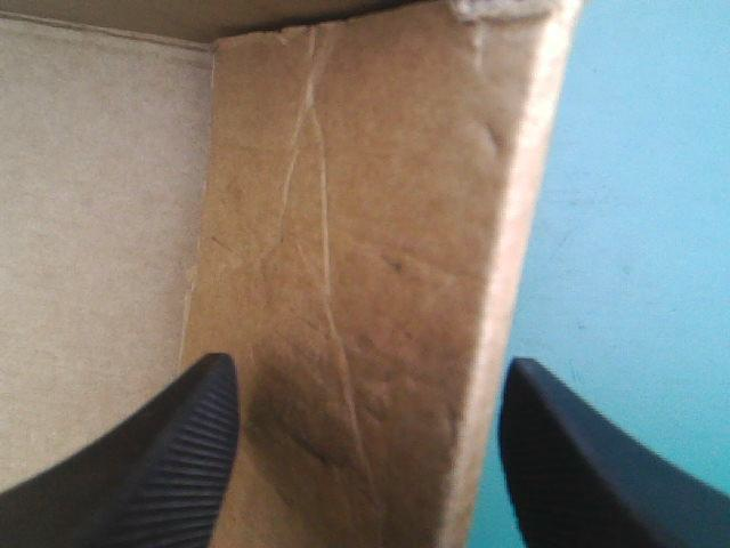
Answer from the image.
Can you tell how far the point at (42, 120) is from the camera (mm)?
166 millimeters, roughly.

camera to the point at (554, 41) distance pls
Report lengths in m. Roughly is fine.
Roughly 0.07 meters from the viewpoint.

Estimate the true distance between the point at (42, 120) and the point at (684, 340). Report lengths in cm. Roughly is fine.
About 21 centimeters apart.

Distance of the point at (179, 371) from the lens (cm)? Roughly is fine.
About 17 centimeters from the camera.

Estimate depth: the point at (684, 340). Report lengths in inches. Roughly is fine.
The point at (684, 340) sits about 7 inches away.

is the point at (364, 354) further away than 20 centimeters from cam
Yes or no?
no

